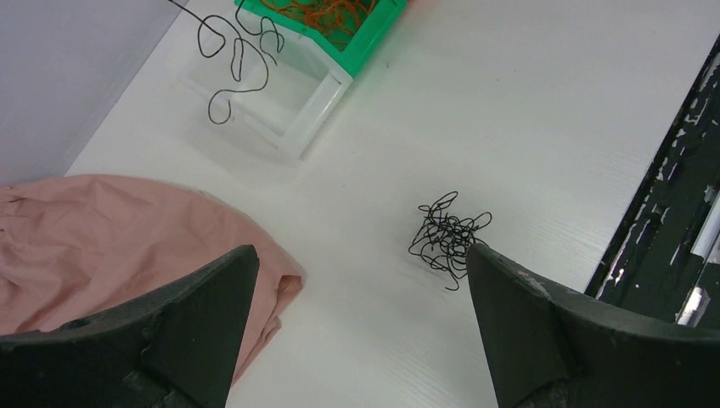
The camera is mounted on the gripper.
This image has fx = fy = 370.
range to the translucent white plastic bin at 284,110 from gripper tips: 15.0 inches
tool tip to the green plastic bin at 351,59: 13.5 inches
